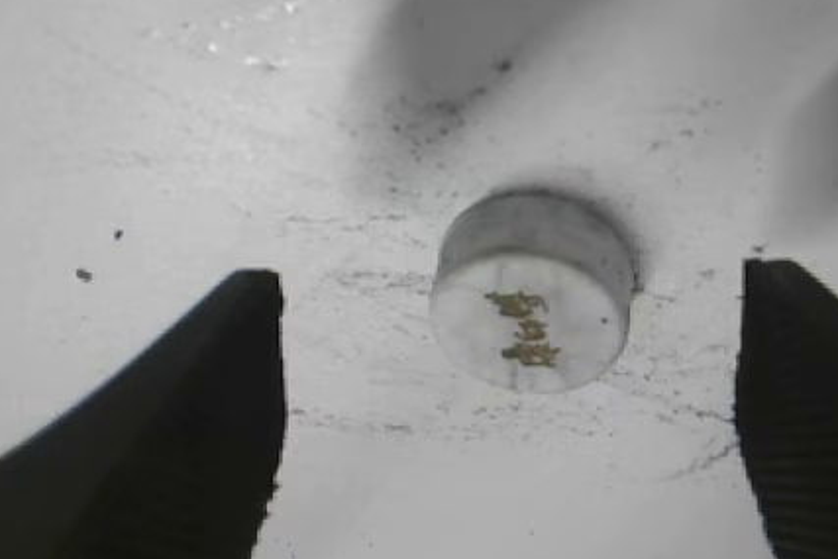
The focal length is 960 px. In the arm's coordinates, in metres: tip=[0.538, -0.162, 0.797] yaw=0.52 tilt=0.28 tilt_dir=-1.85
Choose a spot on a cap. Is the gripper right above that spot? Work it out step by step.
Cap: pixel (536, 289)
Spot straight below the gripper: (529, 274)
Error right in the picture ≈ 0.001 m
Error up in the picture ≈ -0.002 m
Picture right, in the arm's axes = (cos(yaw), sin(yaw)) = (cos(0.52), sin(0.52)) = (0.868, 0.497)
Picture up, in the arm's axes = (-sin(yaw), cos(yaw)) = (-0.497, 0.868)
Move = error right × picture right + error up × picture up = 0.001 × (0.868, 0.497) + (-0.002) × (-0.497, 0.868) = (0.002, -0.001) m
Target = tip + move = (0.538, -0.162) + (0.002, -0.001) = (0.540, -0.163) m
Distance to move = √(0.002² + (-0.001)²) = 0.002 m
Lined up (within 0.02 m)? 0.002 < 0.02, so yes
